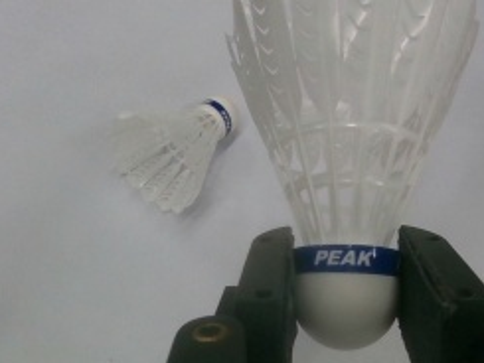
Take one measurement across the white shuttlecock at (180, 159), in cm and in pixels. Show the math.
True size ≈ 5.7 cm
Opposite edges: (171, 113), (189, 204)
Size in the image = √((189 - 171)² + (204 - 113)²) = 93 px
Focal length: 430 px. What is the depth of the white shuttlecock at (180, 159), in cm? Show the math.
Depth = focal length × true size / size in the image = 430 × 5.7 / 93 = 26.4 cm
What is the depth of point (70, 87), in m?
0.27
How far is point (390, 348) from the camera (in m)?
0.28
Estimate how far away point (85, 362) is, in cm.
23.1
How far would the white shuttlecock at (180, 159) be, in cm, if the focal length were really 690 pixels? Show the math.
Depth = focal length × true size / size in the image = 690 × 5.7 / 93 = 42.3 cm
